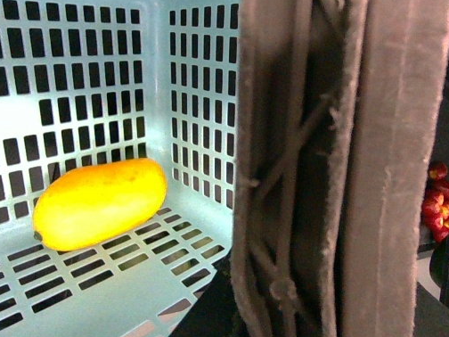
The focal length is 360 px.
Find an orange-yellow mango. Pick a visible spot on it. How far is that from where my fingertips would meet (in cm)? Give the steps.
Where the fingertips would meet: pixel (303, 201), depth ≈ 10.2 cm
Orange-yellow mango: pixel (100, 201), depth ≈ 27.7 cm
Ahead = object depth - fingertip depth = 27.7 - 10.2 = 17.5 cm
Right of the fingertips ≈ -14.1 cm
Down from the fingertips ≈ 3.2 cm
Total distance = √(ahead² + right² + down²) = √(17.5² + (-14.1)² + 3.2²) = 22.7 cm
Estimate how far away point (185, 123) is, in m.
0.33
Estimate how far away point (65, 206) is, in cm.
26.2
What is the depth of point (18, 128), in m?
0.27
